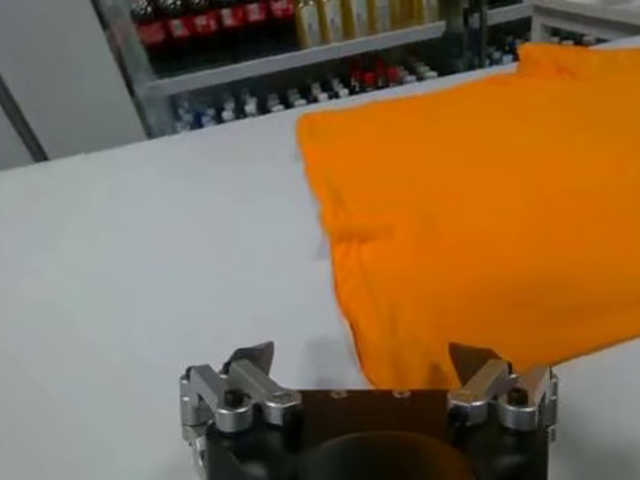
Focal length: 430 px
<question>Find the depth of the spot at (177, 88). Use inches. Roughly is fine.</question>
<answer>49 inches</answer>
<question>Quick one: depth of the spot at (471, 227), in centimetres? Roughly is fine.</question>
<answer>34 centimetres</answer>
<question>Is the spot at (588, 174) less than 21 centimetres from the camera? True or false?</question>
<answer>false</answer>
